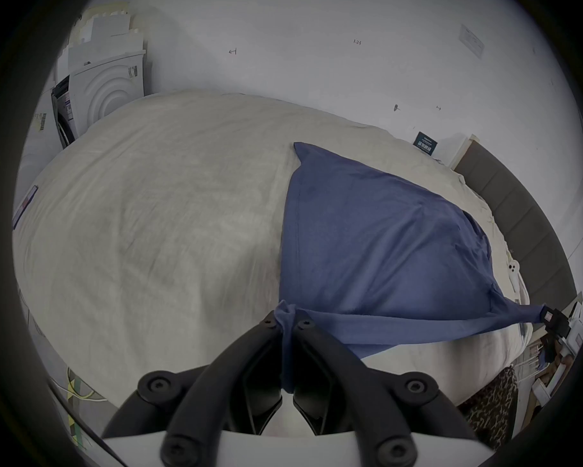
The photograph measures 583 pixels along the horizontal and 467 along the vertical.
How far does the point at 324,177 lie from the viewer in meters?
0.31

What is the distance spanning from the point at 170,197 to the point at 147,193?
49 millimetres

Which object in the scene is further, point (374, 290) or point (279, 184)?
point (279, 184)

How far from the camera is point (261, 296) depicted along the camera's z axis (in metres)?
0.18

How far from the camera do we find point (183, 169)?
27.4 cm

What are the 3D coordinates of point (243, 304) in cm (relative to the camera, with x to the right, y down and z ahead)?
(-4.9, 7.3, 17.2)

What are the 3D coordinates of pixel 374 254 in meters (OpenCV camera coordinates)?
(0.106, 0.026, 0.216)

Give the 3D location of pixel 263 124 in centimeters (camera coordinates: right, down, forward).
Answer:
(-8.0, -31.6, 46.2)

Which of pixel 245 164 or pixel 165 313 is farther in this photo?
pixel 245 164

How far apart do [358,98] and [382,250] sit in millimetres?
999

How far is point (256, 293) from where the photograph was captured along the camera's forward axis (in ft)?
0.60

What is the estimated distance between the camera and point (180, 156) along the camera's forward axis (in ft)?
0.97

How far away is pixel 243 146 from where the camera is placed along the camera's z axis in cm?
35.4

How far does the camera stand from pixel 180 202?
9.08 inches

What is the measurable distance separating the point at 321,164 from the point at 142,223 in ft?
1.05

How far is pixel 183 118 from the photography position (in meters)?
0.42

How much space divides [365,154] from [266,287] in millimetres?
492

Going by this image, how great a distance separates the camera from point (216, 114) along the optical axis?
0.47 meters

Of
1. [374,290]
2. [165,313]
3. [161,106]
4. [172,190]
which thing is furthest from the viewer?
[161,106]

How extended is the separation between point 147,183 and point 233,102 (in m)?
0.60

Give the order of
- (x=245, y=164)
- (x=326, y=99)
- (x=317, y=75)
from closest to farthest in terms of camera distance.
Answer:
(x=245, y=164), (x=317, y=75), (x=326, y=99)

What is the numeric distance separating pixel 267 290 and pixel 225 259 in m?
0.06

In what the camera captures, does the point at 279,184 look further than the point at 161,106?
No
